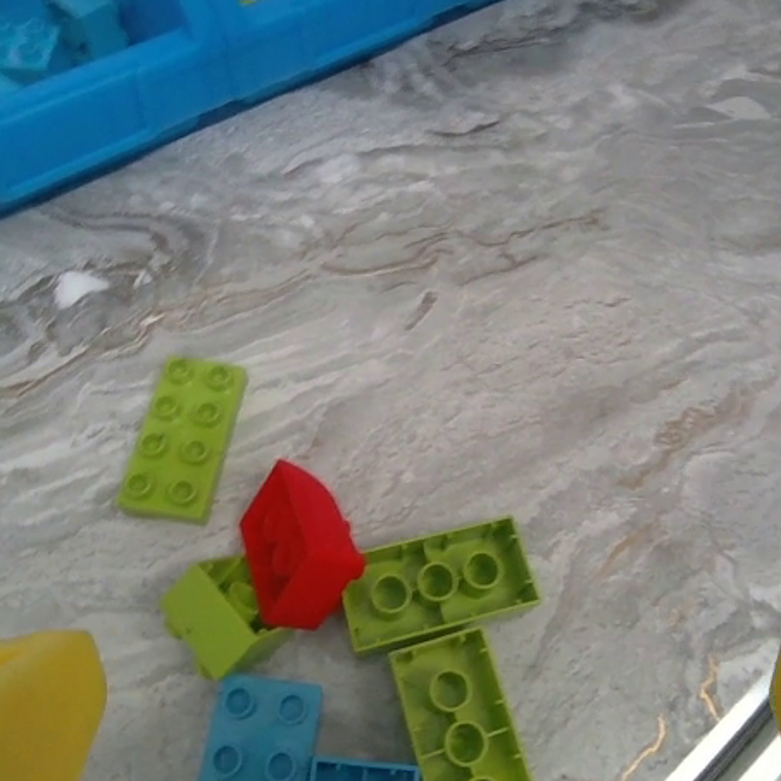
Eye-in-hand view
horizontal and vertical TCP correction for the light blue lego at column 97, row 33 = 165mm left, 99mm up.
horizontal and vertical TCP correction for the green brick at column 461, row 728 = 9mm right, 106mm down.
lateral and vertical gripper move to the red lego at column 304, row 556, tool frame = 39mm left, 54mm down.
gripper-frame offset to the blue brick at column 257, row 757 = 52mm left, 106mm down, 67mm forward.
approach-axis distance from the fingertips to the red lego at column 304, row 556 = 95mm.
